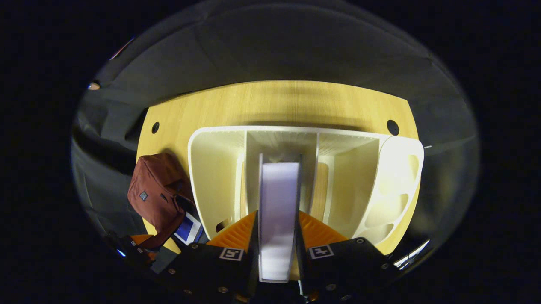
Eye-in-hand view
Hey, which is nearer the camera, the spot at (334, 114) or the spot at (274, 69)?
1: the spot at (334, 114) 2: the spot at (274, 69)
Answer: 2
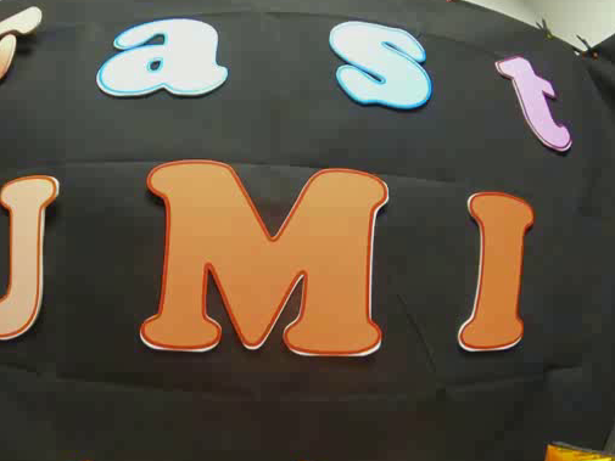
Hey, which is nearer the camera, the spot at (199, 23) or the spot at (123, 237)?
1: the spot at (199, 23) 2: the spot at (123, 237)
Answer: 2
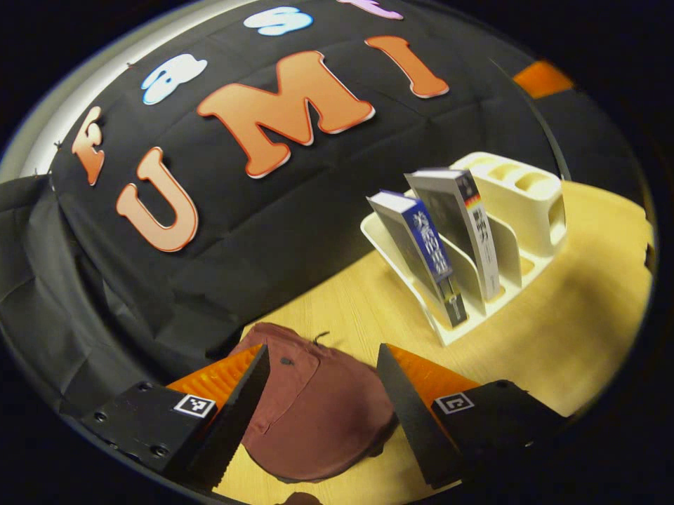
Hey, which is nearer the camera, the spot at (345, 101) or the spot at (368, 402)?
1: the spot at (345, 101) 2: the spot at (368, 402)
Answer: 2
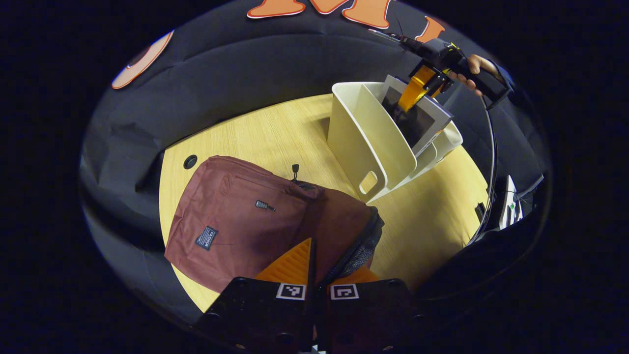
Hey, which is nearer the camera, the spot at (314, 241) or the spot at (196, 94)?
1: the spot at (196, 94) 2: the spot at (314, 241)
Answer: 2
